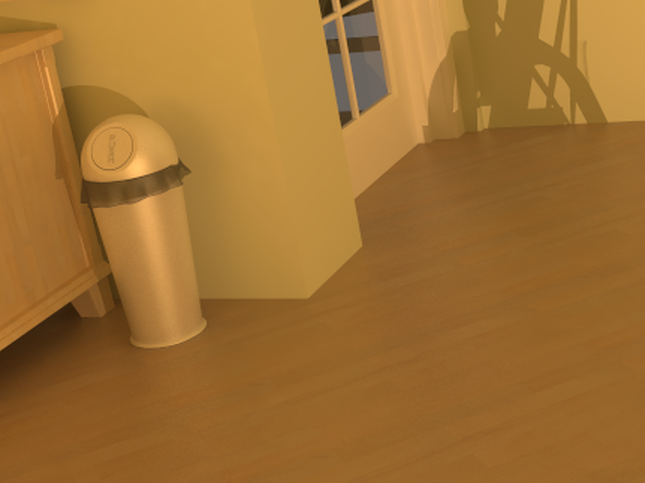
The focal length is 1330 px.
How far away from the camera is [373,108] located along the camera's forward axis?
4101 mm

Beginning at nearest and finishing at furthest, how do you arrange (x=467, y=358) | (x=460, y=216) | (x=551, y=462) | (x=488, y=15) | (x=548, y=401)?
(x=551, y=462)
(x=548, y=401)
(x=467, y=358)
(x=460, y=216)
(x=488, y=15)

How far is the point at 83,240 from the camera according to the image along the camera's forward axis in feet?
11.1

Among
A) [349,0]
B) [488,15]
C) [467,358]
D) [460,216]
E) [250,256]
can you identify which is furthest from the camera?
[488,15]

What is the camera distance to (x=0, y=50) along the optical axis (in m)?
3.07

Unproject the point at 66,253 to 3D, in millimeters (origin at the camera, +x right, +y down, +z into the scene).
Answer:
(-617, 26, 3320)

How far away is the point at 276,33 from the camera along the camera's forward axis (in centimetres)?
314

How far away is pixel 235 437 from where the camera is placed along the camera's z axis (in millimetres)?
2652

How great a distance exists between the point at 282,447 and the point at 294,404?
18 cm

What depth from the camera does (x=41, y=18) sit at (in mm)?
3287

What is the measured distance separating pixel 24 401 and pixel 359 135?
4.61ft

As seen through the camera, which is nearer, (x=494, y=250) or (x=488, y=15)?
(x=494, y=250)

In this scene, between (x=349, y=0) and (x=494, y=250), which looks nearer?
(x=494, y=250)

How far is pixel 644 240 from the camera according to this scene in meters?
3.22

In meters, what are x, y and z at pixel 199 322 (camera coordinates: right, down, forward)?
(-0.29, 0.19, 3.21)

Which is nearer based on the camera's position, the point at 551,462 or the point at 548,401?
the point at 551,462

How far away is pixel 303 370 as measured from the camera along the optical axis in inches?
114

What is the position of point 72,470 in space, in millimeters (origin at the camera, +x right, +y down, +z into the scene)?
(-476, 438, 2656)

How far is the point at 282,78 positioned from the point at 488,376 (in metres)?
0.92

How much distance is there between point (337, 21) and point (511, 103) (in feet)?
2.52

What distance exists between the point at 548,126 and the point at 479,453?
6.95ft

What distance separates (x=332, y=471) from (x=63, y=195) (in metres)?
1.20

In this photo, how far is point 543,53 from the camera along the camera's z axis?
425 centimetres
